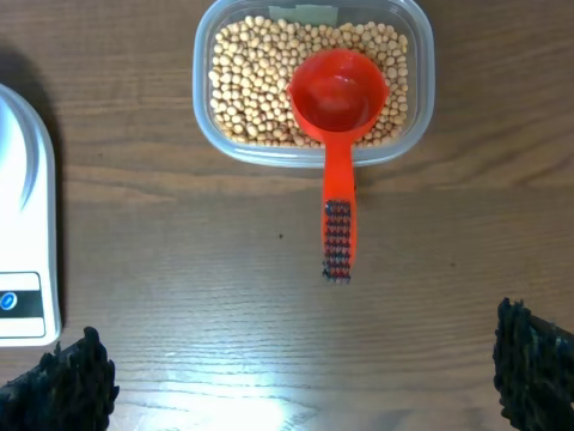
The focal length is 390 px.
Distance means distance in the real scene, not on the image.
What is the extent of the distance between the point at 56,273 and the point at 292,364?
0.704ft

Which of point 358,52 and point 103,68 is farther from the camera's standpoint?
point 103,68

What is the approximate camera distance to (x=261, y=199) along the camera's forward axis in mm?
327

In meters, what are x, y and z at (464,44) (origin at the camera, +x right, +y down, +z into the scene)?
(0.150, -0.144, 0.324)

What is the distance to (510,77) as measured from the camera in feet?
1.059

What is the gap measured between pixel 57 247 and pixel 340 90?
0.267 meters

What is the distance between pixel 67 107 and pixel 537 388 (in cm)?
37.3

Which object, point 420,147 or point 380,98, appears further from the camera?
point 420,147

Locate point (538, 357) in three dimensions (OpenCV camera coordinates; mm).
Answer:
(51, 29, 78)

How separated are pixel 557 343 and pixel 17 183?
0.344 metres

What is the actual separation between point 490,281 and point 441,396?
0.104m

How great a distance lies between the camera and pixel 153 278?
1.078ft

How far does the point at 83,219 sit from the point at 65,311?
80 mm

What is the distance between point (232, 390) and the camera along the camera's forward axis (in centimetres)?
32.5

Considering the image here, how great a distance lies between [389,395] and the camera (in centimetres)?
32.2

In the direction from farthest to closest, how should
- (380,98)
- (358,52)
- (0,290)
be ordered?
(0,290) > (358,52) > (380,98)

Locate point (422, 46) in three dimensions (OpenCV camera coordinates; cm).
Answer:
(9.0, -11.3, 25.6)

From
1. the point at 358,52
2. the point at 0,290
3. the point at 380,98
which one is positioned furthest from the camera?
the point at 0,290

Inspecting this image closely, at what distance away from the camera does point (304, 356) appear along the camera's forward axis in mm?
324

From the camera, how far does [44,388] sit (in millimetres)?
72

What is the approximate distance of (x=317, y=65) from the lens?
26.7cm

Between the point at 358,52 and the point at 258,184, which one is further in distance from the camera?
the point at 258,184

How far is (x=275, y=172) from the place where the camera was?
0.327m
